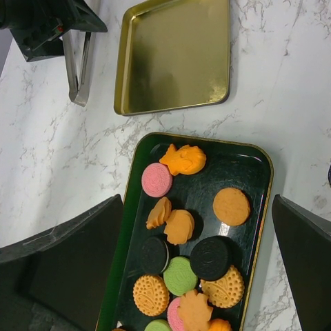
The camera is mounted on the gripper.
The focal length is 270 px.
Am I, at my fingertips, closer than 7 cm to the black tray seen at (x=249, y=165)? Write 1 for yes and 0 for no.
0
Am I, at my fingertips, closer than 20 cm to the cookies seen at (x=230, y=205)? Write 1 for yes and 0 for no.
1
